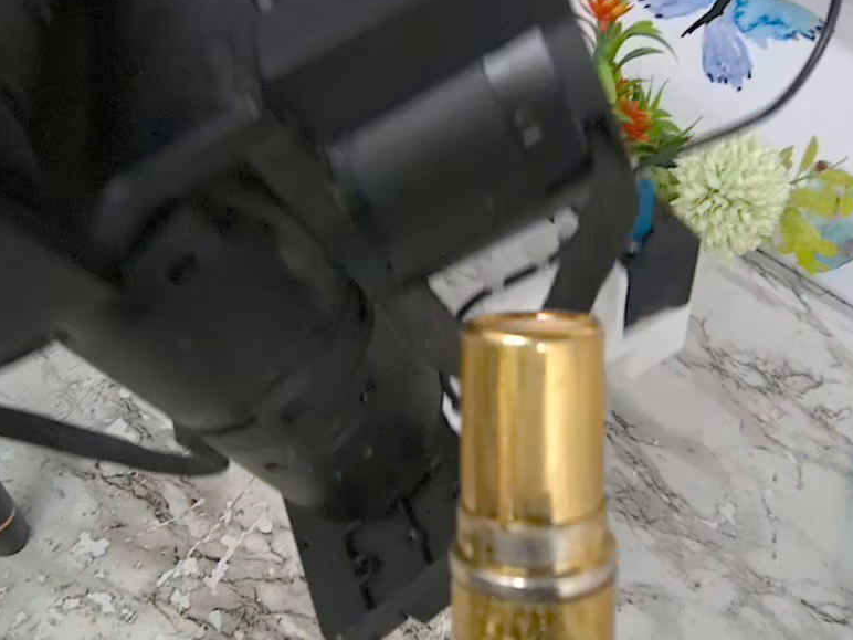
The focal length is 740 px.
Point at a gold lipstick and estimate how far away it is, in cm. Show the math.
Location: (535, 541)
Edge pixels: (452, 601), (613, 601)
Apparent size = 613 - 452 = 161 px
Physical size ≈ 1.8 cm
Distance = focal length · physical size / apparent size = 740 · 1.8 / 161 = 8.3 cm
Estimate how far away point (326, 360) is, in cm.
15.9
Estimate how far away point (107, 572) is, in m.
0.36
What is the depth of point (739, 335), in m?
0.55
